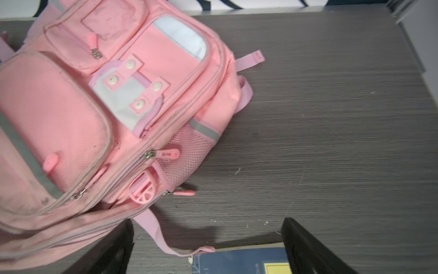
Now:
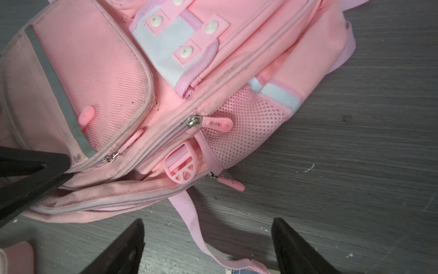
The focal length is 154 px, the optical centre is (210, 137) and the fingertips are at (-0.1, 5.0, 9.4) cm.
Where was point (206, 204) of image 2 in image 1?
[169, 213]
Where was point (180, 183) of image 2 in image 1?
[143, 203]
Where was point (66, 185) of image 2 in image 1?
[30, 229]
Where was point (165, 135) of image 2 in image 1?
[128, 168]
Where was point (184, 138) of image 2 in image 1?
[143, 168]
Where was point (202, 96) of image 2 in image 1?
[154, 136]
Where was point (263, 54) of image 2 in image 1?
[194, 104]
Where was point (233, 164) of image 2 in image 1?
[183, 181]
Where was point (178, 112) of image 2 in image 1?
[137, 149]
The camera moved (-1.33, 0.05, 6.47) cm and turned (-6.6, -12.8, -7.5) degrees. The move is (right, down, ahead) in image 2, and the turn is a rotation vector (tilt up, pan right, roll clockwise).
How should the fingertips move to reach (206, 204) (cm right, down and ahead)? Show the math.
Same point in image 1: (169, 213)
Lens distortion: small
Corrected for the turn = (169, 213) rotated by (6.6, 12.8, 7.5) degrees = (198, 186)
Shift in y = 186 - 204 = -18 px
Pixels from centre = 186 - 137 = 49 px
Depth = (focal length * move down - pixels from centre * move ahead) / shift = (154 * 0.05 - 49 * 6.47) / (-18) = (7.7 - 317.03) / (-18) = -309.33 / (-18) = 17.2 cm
Right of the camera ≈ -0.4 cm
Down from the camera ≈ 7.0 cm
Offset = (right, down, depth) - fingertips = (-0.4, 7.0, 17.2) - (-0.1, 5.0, 9.4) = (-0.3, 2.0, 7.8) cm
Between the fingers? no
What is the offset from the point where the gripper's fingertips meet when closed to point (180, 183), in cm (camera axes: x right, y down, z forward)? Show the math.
Same point in image 1: (143, 203)
Lens distortion: small, but non-square pixels can throw off triangulation
Depth by eye ≈ 13.8 cm
Right of the camera ≈ -2.7 cm
Down from the camera ≈ 3.9 cm
Offset = (right, down, depth) - fingertips = (-2.7, 3.9, 13.8) - (-0.1, 5.0, 9.4) = (-2.6, -1.1, 4.4) cm
Between the fingers? no
